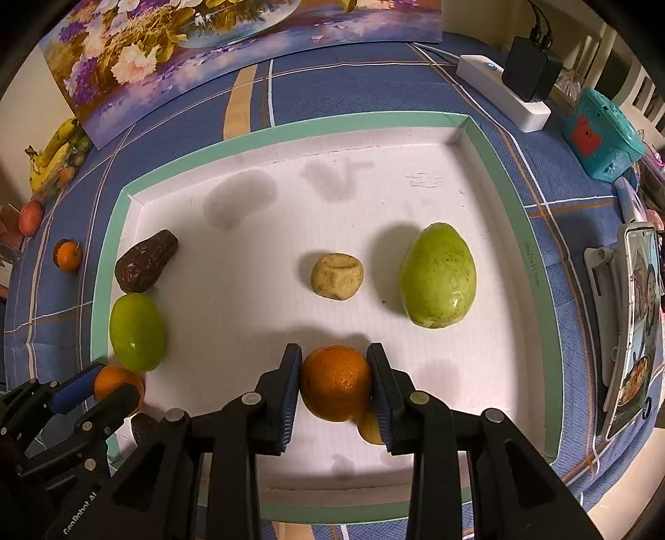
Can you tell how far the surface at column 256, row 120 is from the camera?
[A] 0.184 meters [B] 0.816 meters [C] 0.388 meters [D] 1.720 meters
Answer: [A] 0.184 meters
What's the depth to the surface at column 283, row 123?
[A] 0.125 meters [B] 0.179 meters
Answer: [B] 0.179 meters
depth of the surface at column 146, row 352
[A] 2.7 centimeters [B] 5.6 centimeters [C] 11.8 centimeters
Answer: [C] 11.8 centimeters
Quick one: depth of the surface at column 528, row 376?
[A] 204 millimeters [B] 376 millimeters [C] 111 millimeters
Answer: [C] 111 millimeters
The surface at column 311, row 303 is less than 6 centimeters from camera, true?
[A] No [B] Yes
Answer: [A] No
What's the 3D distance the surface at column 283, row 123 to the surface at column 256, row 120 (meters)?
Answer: 0.029 meters
